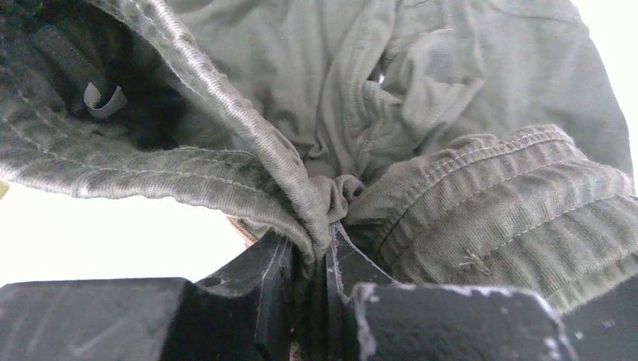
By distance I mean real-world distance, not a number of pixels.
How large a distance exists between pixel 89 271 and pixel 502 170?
0.321 metres

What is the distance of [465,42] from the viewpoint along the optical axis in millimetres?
238

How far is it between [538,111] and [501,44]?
5.8 centimetres

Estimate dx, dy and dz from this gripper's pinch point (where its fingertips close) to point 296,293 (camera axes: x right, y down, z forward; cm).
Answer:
(-0.4, 1.9, -4.4)

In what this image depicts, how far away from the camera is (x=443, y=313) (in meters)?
0.032

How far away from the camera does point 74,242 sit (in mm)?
274

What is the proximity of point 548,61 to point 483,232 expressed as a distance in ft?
0.633

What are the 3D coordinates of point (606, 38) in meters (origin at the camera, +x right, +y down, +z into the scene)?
(0.213, -0.110, 0.243)

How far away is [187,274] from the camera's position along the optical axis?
0.277 metres

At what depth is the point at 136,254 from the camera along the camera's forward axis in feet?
0.903

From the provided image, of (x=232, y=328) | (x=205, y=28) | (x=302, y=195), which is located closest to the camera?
(x=232, y=328)

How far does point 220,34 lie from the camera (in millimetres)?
238

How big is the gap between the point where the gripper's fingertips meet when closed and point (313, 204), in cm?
5.4

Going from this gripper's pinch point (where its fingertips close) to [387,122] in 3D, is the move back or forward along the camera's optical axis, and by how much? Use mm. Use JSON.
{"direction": "forward", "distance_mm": 89}

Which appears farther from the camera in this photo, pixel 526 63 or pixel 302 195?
pixel 526 63

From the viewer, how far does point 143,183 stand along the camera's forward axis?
0.297 feet

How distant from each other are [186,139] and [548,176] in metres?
0.194

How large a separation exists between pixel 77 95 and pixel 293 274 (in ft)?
0.415

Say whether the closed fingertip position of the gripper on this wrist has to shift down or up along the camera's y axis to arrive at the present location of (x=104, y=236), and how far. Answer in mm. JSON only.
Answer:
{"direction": "down", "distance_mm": 28}

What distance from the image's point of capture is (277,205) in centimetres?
9.8

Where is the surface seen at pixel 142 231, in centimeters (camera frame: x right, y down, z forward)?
(-15.2, 3.9, 27.2)

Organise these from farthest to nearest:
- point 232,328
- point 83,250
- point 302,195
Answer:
point 83,250 → point 302,195 → point 232,328

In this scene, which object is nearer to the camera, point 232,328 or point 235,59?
point 232,328

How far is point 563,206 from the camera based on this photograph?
12.4cm

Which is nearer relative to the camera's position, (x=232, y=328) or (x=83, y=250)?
(x=232, y=328)

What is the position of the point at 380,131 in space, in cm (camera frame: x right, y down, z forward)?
(4.2, -3.8, 23.9)
